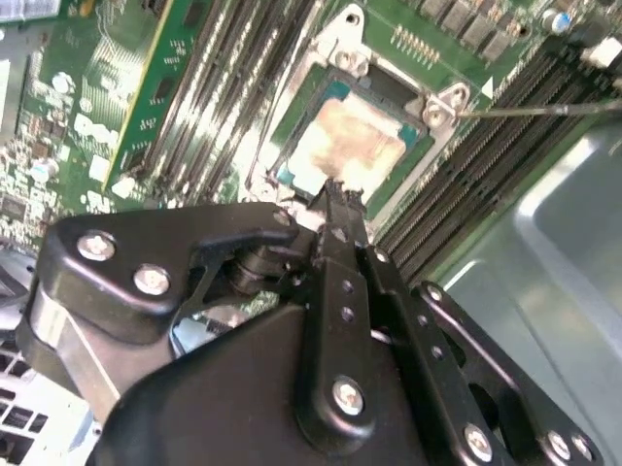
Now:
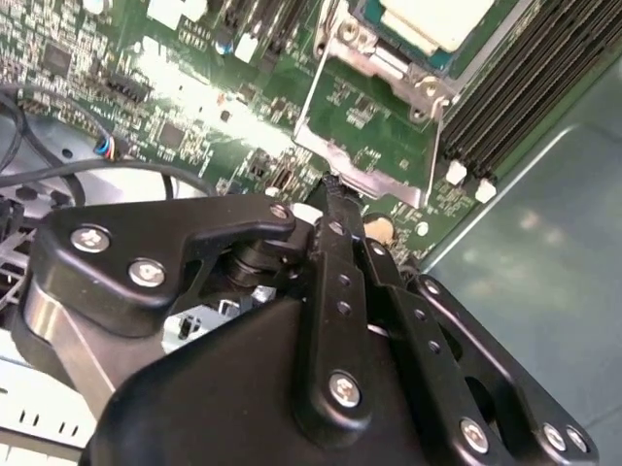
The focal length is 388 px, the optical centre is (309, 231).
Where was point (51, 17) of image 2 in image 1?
[7, 179]
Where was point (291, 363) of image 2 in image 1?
on the gripper
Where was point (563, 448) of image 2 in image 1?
on the gripper
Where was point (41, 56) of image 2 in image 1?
[0, 206]
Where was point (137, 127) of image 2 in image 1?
hidden
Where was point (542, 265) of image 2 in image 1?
hidden
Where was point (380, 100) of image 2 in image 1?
hidden
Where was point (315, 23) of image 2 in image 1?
[238, 181]
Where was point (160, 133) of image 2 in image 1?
hidden
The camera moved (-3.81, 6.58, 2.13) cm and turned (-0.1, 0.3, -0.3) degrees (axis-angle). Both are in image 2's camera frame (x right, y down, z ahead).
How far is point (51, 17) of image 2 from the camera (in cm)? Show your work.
Same point in image 1: (7, 179)
Lens distortion: small
Without the rotation = (7, 179) rotated by (0.1, -0.3, 0.3) degrees = (4, 177)
Disparity in y = 177 - 17 = 160 px
Pixels from centre = 177 - 231 = -54 px
Depth = (focal length * move down - pixels from centre * move ahead) / disparity = (388 * 6.58 - (-54) * 2.13) / 160 = (2553.04 - (-115.02)) / 160 = 2668.06 / 160 = 16.7 cm
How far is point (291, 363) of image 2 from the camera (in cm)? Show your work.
Same point in image 1: it moves with the camera, so can't triangulate
Depth by eye ~ 7.1 cm
